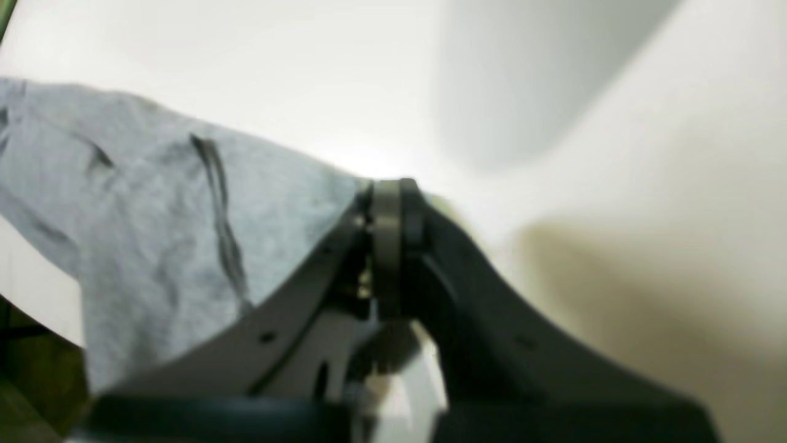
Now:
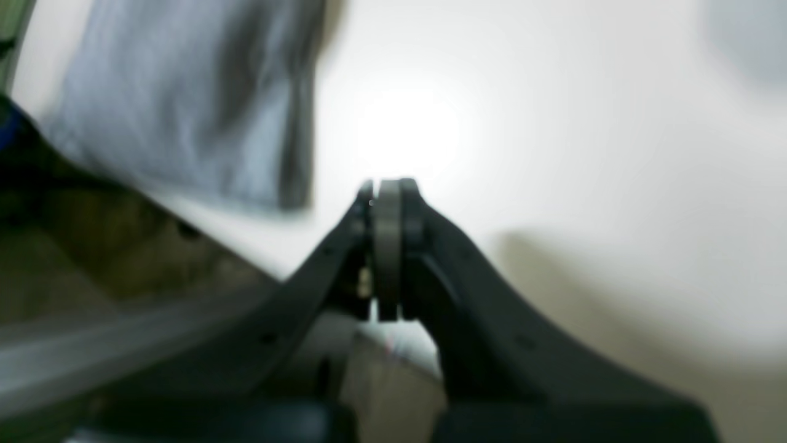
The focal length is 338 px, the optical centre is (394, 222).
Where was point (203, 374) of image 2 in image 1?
on the gripper
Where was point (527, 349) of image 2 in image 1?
on the gripper
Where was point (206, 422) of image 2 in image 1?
on the gripper
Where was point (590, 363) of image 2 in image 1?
on the gripper
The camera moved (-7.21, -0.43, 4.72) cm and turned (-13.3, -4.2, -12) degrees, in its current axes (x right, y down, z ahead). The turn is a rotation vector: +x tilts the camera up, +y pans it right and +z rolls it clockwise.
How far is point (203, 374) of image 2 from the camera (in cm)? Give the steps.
Same point in image 1: it moves with the camera, so can't triangulate
Estimated depth: about 5.0 cm
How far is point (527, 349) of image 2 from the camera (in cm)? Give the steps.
Same point in image 1: it moves with the camera, so can't triangulate
Estimated depth: about 5.6 cm
